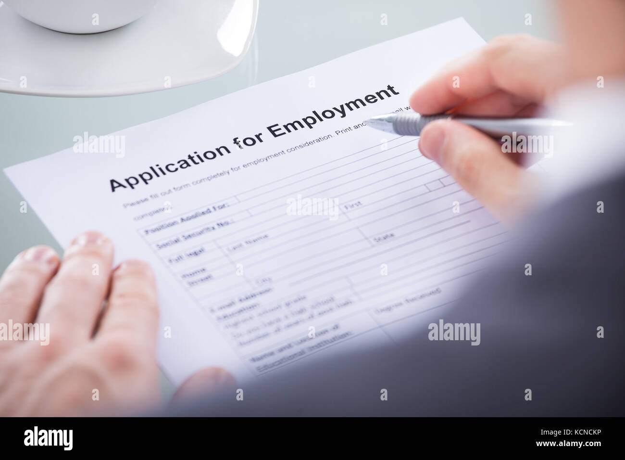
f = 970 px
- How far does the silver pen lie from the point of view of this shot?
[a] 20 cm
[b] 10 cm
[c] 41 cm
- c
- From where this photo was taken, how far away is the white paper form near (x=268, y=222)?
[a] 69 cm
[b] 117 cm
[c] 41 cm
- c
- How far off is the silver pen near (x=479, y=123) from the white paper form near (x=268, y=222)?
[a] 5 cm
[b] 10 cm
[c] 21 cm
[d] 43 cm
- b
